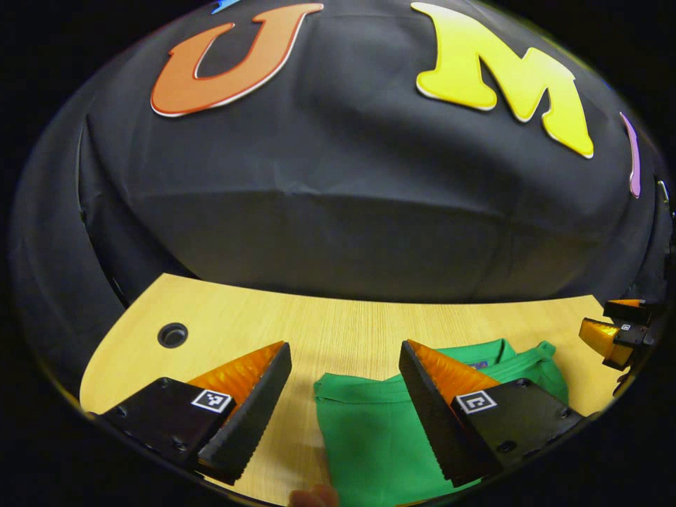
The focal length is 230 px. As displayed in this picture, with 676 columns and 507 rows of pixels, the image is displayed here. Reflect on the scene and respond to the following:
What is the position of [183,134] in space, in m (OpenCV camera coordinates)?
(-0.233, -0.201, 0.229)

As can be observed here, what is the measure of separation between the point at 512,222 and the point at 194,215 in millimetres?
475

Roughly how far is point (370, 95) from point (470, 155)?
0.141 meters

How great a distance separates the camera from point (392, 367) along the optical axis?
236mm

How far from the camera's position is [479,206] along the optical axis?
244 mm

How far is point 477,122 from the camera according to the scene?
0.606 feet

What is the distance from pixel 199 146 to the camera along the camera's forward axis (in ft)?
0.793

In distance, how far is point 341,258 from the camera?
1.039 feet

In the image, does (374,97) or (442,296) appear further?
(442,296)

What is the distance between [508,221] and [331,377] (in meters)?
0.328

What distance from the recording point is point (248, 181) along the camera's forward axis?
266mm

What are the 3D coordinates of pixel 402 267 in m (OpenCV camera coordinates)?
(0.093, 0.022, 0.314)

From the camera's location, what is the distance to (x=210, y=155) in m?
0.250

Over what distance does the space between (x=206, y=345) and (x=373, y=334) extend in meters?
0.232

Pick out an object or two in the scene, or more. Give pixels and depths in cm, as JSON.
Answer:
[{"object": "wooden table", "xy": [339, 331], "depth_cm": 29.2}]

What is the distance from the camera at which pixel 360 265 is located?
0.320 metres

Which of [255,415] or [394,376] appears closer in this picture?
[255,415]

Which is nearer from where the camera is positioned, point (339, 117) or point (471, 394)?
point (471, 394)
